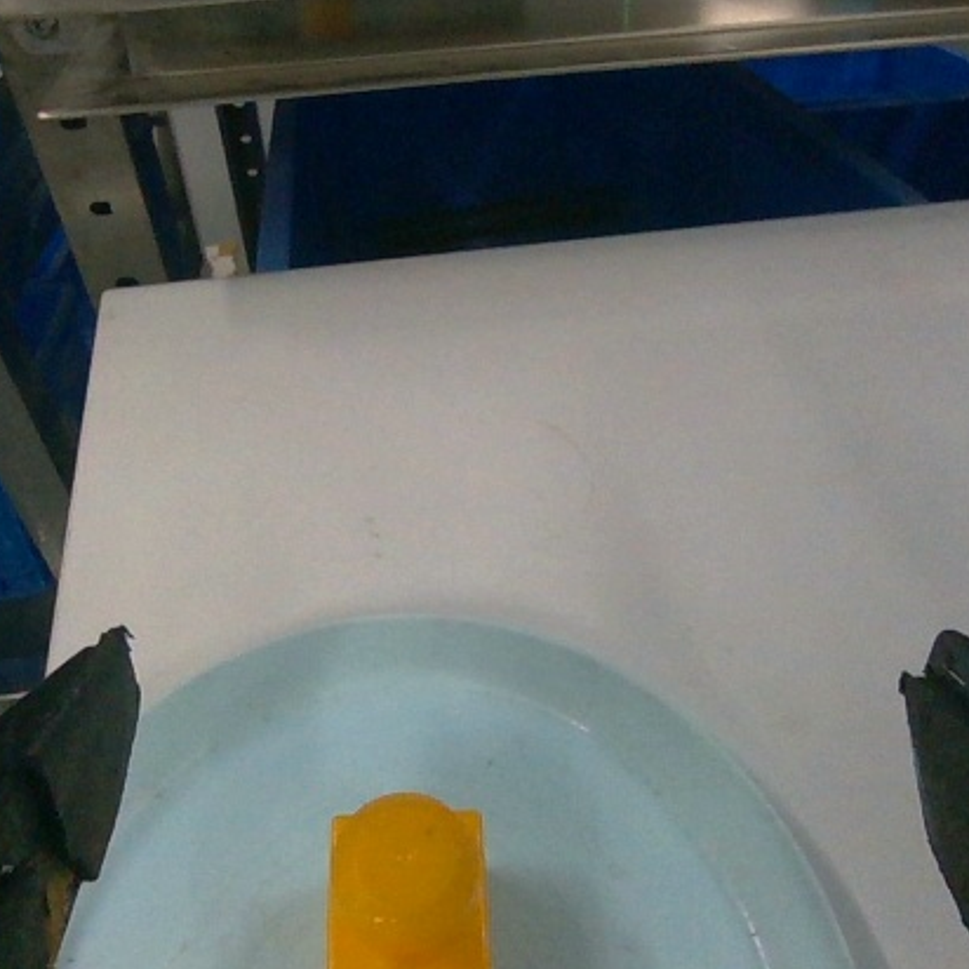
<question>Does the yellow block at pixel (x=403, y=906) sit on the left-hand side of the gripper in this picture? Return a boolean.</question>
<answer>true</answer>
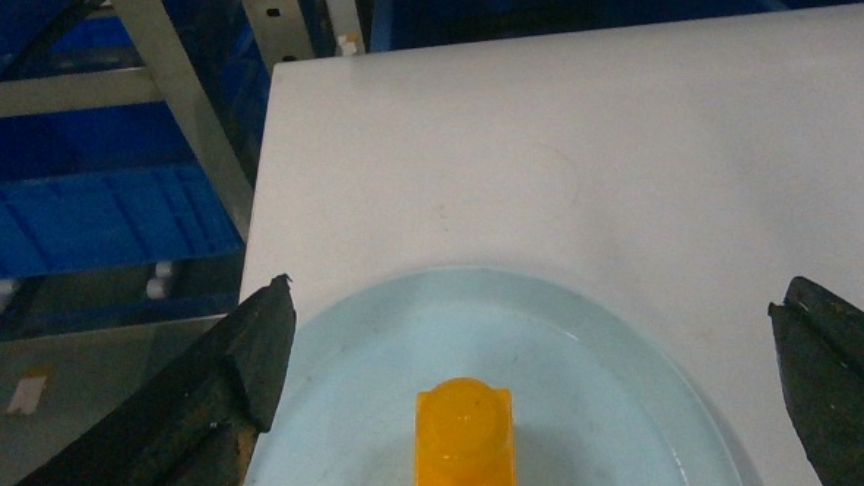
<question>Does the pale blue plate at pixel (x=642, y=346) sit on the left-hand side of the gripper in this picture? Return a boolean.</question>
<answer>false</answer>
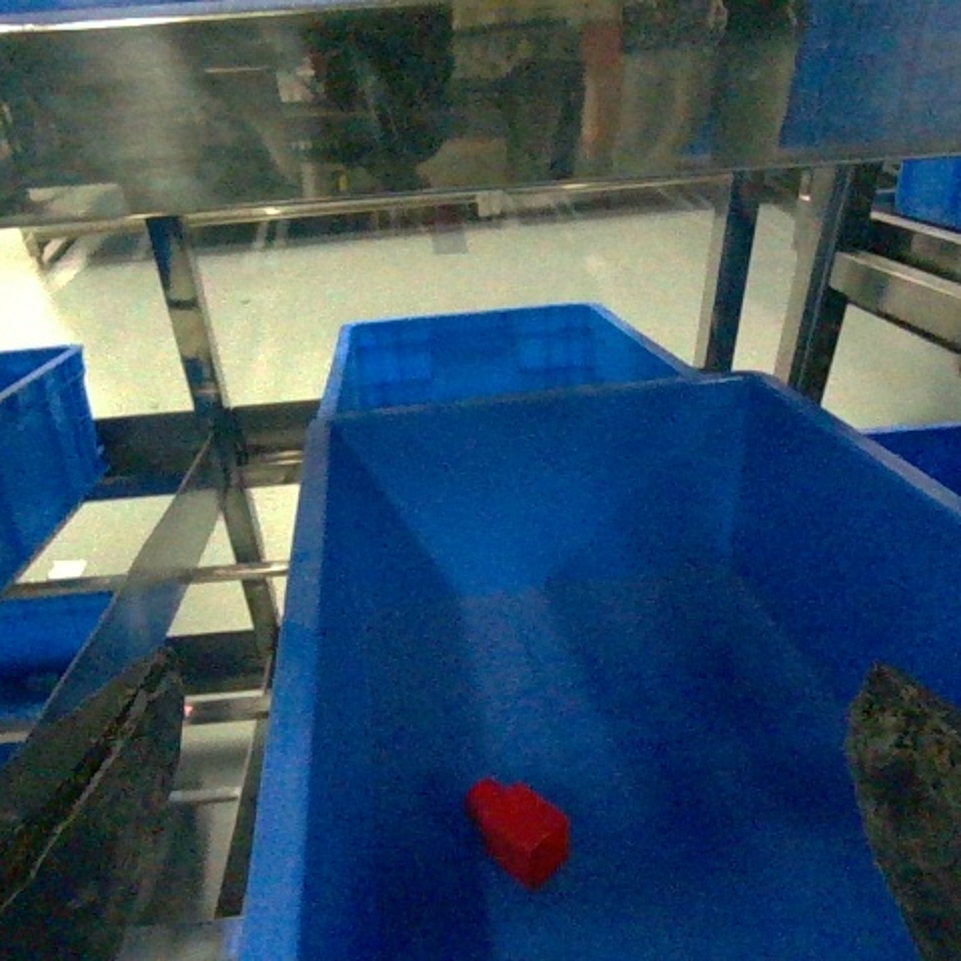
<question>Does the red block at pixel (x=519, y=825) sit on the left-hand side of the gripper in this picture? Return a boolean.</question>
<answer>false</answer>
